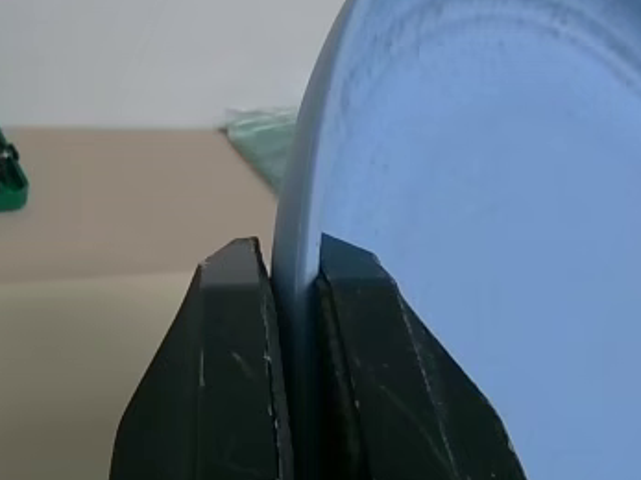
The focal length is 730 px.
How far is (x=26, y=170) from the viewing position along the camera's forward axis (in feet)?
1.62

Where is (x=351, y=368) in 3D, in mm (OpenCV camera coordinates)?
(3, 12, 70)

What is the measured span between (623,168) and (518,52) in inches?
1.77

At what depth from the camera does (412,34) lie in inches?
5.54

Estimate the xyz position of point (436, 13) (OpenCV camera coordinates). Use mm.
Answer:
(23, -45, 146)

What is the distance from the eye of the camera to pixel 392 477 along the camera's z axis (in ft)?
0.21

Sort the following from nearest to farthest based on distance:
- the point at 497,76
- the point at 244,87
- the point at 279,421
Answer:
1. the point at 279,421
2. the point at 497,76
3. the point at 244,87

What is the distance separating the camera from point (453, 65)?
150mm

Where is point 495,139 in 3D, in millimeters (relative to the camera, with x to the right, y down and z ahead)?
(36, -21, 156)

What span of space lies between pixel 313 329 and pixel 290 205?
1.5 centimetres

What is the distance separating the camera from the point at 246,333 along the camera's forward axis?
0.235 feet

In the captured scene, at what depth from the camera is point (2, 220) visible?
43.8cm

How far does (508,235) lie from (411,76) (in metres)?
0.04

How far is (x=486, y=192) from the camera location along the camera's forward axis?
15.1 cm

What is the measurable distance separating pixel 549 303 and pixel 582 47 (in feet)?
0.22

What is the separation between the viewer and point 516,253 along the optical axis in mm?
153

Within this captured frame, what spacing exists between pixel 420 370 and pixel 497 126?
97 mm

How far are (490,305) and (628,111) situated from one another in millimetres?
81

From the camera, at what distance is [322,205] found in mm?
86

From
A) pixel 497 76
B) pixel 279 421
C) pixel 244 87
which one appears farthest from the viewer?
pixel 244 87

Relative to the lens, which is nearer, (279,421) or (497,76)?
(279,421)
